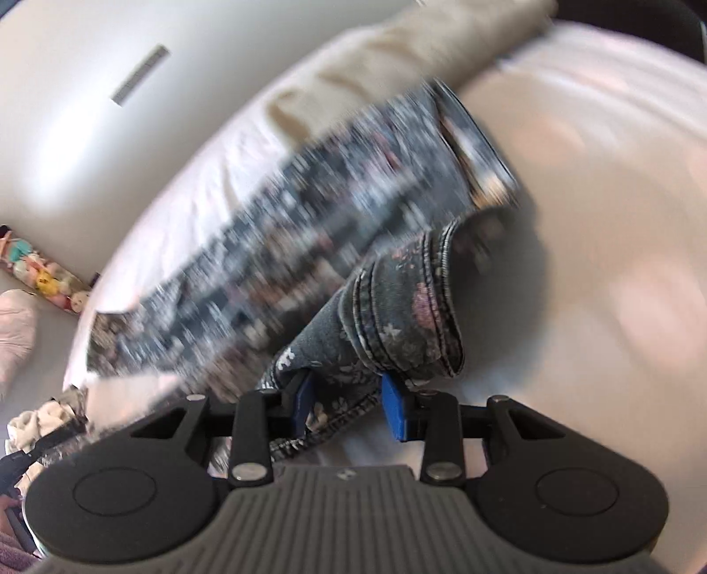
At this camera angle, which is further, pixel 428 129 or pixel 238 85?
pixel 238 85

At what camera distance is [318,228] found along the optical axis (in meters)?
0.32

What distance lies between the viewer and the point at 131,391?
42.7 centimetres

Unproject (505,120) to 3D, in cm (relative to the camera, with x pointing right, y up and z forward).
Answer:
(15.3, 17.1, 26.2)

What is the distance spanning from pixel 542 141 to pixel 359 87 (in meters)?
0.24

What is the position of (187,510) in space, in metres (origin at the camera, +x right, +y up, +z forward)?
(-0.027, -0.037, 0.041)

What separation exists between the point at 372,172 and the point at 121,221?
1978 mm

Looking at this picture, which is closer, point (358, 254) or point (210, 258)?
point (358, 254)

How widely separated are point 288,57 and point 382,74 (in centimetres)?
160.7

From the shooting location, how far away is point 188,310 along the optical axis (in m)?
0.38

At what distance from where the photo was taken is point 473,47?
30.7 cm

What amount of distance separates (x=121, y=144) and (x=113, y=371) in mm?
1589

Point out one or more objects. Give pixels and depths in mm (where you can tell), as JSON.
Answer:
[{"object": "beige garment", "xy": [420, 44], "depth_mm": 331}, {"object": "jeans", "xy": [398, 305]}, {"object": "plush toys", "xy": [44, 278]}]

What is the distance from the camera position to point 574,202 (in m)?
0.18

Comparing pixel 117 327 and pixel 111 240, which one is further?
pixel 111 240

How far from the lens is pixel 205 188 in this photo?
2.260 ft

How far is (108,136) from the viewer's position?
130.2 cm

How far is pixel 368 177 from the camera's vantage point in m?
0.31
